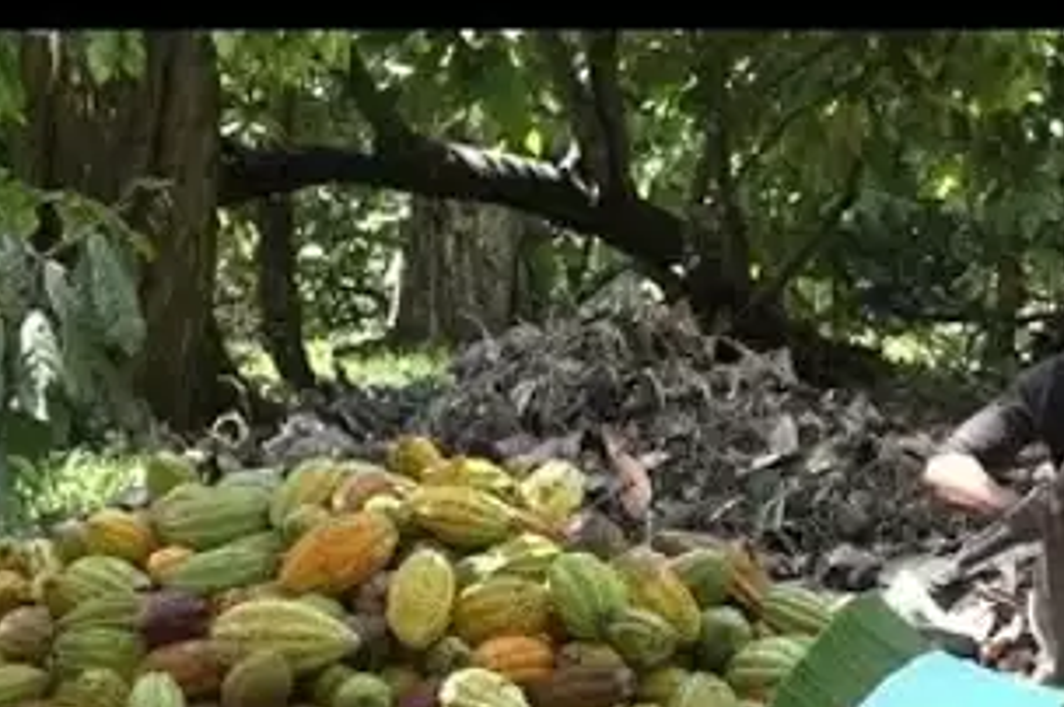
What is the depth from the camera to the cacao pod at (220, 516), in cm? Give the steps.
Edge pixels: (152, 521), (272, 501)
Actual span parallel to the image plane ≈ 23.1 cm
Apparent span = √((272 − 152)² + (521 − 501)²) = 122 px
Focal length ≈ 2780 px
Depth = focal length × actual span ÷ apparent span = 2780 × 23.1 ÷ 122 = 526.4 cm
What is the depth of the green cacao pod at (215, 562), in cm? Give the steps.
Edge pixels: (162, 579), (283, 549)
Actual span parallel to the image plane ≈ 22.8 cm
Apparent span = √((283 − 162)² + (579 − 549)²) = 125 px
Depth = focal length × actual span ÷ apparent span = 2780 × 22.8 ÷ 125 = 507.1 cm
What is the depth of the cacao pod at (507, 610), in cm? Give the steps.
Edge pixels: (452, 617), (550, 602)
Actual span parallel to the image plane ≈ 17.6 cm
Apparent span = √((550 − 452)² + (617 − 602)²) = 99 px
Depth = focal length × actual span ÷ apparent span = 2780 × 17.6 ÷ 99 = 494.2 cm
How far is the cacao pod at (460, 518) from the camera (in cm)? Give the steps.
Edge pixels: (403, 503), (515, 531)
Actual span parallel to the image plane ≈ 21.7 cm
Apparent span = √((515 − 403)² + (531 − 503)²) = 115 px
Depth = focal length × actual span ÷ apparent span = 2780 × 21.7 ÷ 115 = 524.6 cm
